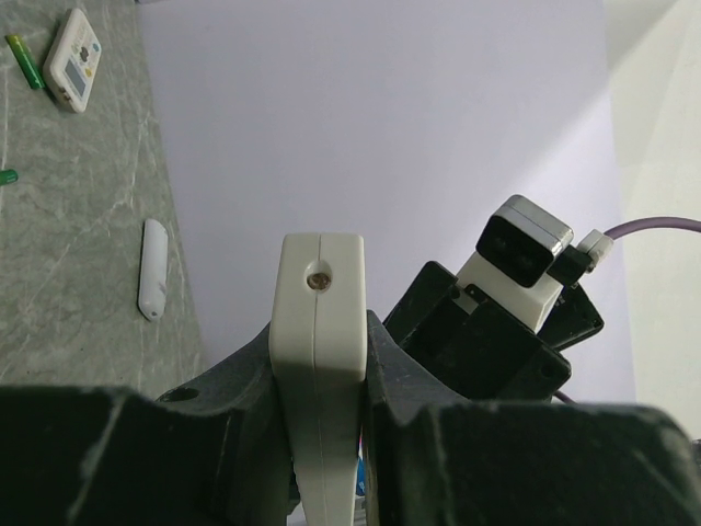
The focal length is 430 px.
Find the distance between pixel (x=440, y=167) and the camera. 81.4 cm.
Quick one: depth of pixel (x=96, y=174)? 47.6 cm.
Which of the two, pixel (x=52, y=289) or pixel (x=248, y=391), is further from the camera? Pixel (x=52, y=289).
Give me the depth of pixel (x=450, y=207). 81.8 cm.
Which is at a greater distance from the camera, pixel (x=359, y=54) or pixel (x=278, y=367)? Pixel (x=359, y=54).
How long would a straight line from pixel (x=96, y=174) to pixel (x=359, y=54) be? 52.8 cm.
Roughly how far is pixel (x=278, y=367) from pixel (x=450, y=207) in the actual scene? 77.0 cm.
